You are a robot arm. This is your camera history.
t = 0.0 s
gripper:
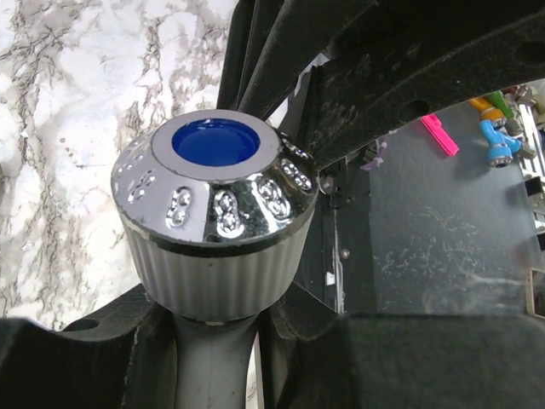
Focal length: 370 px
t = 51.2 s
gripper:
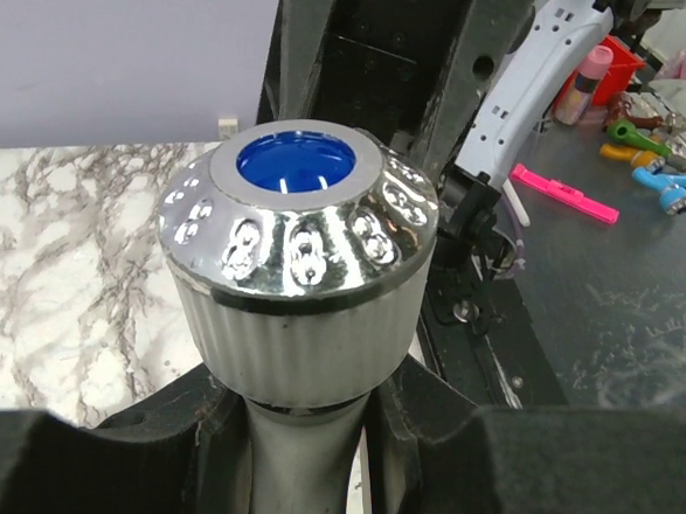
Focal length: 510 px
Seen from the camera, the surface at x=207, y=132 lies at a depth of 808mm.
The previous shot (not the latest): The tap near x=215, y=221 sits 58mm from the camera.
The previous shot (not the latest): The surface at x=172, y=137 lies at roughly 68mm from the camera.
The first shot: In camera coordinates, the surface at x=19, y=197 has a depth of 347mm.
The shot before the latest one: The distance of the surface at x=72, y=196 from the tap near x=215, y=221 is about 372mm.
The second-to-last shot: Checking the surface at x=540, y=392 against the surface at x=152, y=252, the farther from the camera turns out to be the surface at x=152, y=252.
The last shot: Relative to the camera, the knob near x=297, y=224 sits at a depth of 56mm.
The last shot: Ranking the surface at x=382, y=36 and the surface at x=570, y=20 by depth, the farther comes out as the surface at x=570, y=20.
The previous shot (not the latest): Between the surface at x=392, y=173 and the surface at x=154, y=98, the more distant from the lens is the surface at x=392, y=173.
